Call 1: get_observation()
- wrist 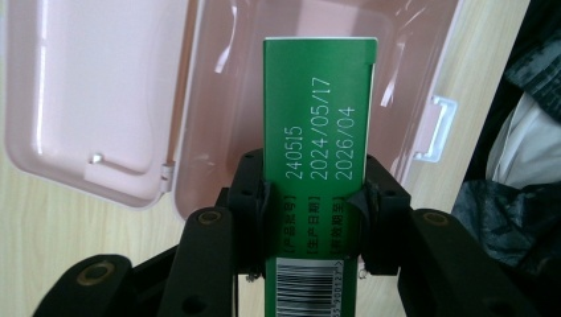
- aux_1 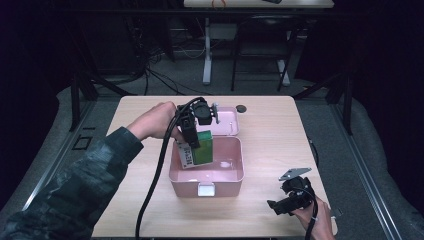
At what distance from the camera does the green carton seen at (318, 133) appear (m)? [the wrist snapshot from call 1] 0.080 meters
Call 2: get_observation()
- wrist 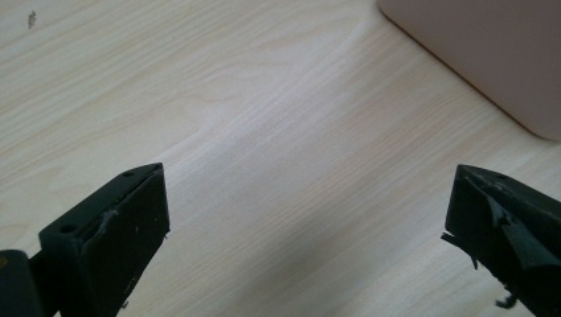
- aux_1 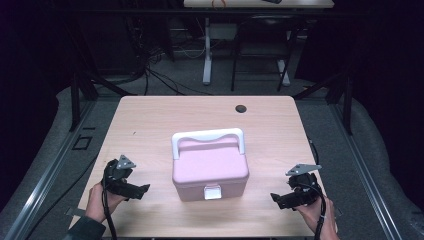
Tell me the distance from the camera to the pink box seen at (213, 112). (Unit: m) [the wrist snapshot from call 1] 0.270 meters
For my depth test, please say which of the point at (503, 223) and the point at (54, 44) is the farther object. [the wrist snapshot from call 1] The point at (503, 223)
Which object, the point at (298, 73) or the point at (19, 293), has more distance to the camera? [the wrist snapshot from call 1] The point at (19, 293)
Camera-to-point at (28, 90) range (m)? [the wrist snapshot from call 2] 0.191 meters
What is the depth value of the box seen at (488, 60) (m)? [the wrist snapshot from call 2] 0.137 meters
